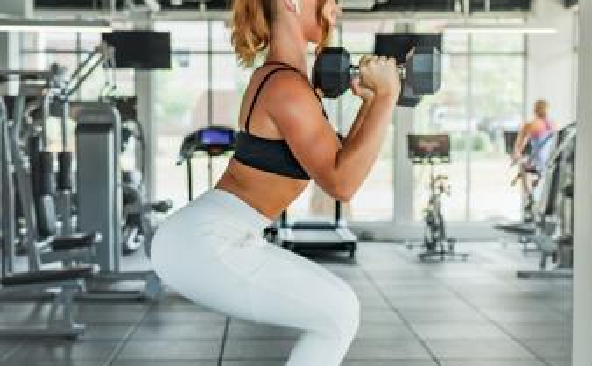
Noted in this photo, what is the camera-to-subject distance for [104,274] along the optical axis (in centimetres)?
793

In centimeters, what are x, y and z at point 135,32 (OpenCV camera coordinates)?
(-182, -171, 1119)

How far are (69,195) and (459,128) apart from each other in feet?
25.5

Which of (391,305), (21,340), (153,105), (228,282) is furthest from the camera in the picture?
(153,105)

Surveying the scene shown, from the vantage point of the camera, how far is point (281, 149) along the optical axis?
256 cm

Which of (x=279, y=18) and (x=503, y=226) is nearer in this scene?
(x=279, y=18)

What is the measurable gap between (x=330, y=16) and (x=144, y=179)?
33.1 ft

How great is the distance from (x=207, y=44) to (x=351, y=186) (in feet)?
41.4

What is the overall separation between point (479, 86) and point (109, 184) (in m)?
7.61

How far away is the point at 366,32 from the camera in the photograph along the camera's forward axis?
15.0m

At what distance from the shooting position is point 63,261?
811 cm

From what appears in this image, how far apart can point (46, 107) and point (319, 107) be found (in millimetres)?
6008

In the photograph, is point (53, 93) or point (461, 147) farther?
point (461, 147)

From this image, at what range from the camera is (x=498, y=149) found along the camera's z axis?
1467 cm

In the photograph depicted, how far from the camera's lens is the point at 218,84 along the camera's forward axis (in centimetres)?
1481

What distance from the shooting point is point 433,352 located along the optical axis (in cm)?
573

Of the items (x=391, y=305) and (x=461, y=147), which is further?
(x=461, y=147)

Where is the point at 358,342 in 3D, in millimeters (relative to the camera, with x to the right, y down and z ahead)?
(379, 973, 6014)

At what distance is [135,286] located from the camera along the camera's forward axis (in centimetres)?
866

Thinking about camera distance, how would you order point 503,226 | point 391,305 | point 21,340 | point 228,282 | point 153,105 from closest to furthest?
point 228,282 < point 21,340 < point 391,305 < point 503,226 < point 153,105

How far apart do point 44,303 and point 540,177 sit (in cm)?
590

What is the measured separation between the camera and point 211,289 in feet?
8.30

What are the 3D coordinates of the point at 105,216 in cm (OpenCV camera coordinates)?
(-164, 29, 848)
